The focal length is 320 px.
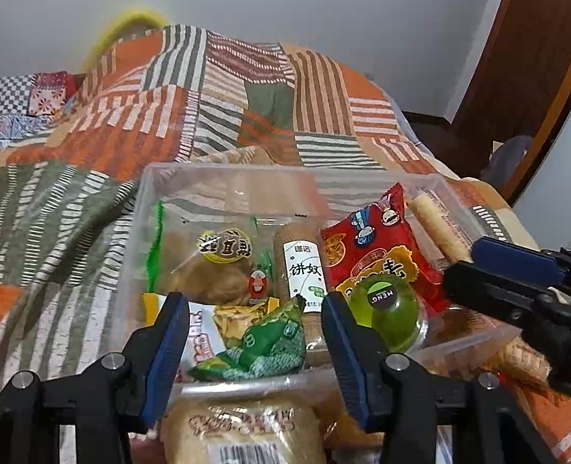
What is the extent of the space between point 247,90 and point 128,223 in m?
0.39

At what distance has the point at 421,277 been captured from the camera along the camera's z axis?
19.2cm

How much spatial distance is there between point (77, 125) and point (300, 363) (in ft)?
1.42

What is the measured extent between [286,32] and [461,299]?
1.59 m

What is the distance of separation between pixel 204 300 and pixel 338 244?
11.3cm

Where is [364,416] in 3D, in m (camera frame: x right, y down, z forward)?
(0.019, 0.043, 0.065)

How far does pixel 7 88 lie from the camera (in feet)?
1.80

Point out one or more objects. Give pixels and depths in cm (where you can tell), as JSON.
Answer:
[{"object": "wooden door", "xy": [535, 26]}, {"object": "brown pastry pack", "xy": [215, 267], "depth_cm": 19.0}, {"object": "white-labelled biscuit roll", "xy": [304, 272], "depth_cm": 21.2}, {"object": "barcode", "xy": [246, 451], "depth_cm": 12.5}, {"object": "clear plastic bin", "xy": [236, 170]}, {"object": "green packet", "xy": [257, 346], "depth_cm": 13.8}]

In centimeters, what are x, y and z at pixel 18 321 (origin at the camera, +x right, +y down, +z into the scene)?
(-18.4, 6.6, 16.1)

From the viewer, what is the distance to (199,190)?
0.731 ft

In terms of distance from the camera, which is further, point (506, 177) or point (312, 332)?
point (506, 177)

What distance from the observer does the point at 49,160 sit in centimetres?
22.9

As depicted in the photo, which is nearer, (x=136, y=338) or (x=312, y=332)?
(x=136, y=338)

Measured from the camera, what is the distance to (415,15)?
1.44 metres

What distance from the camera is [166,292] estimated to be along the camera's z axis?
17.5 cm

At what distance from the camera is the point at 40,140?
34.6 cm

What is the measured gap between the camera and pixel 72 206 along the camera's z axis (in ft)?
0.69

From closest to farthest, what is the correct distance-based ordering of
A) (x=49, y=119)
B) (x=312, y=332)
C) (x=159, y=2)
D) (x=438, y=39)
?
(x=312, y=332), (x=49, y=119), (x=159, y=2), (x=438, y=39)
